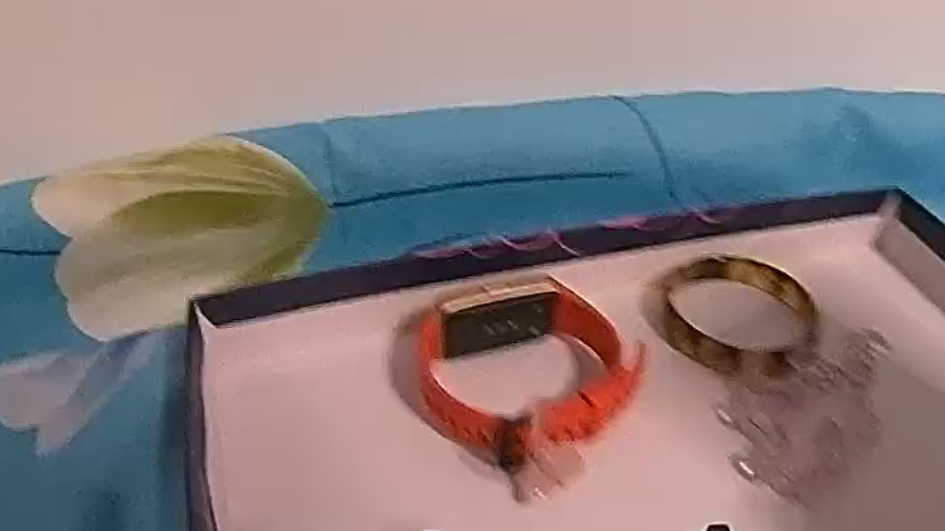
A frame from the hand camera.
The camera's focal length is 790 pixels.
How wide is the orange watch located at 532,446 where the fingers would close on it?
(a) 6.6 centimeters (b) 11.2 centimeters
(a) 6.6 centimeters
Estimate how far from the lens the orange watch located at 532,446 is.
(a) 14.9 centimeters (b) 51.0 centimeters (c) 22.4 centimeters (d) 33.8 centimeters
(c) 22.4 centimeters
